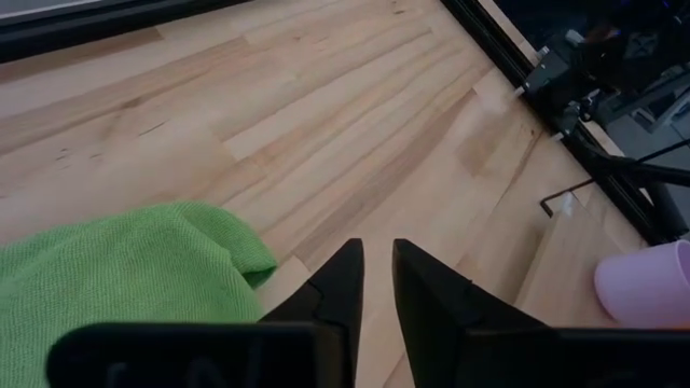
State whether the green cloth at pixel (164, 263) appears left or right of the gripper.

That's left.

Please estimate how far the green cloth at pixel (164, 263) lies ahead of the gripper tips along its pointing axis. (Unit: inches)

3.7 inches along the approach axis.

